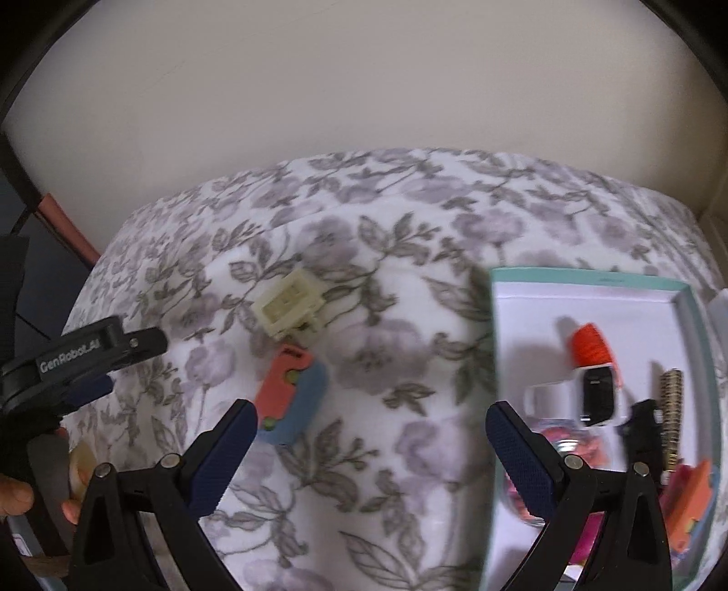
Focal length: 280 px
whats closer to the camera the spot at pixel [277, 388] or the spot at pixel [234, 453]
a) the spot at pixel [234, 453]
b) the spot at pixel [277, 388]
a)
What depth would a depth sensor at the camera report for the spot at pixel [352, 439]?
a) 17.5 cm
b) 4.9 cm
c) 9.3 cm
a)
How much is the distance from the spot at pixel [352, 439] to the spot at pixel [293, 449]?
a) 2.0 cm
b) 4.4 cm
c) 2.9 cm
b)
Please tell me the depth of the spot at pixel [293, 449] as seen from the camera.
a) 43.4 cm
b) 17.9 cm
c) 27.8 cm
b)
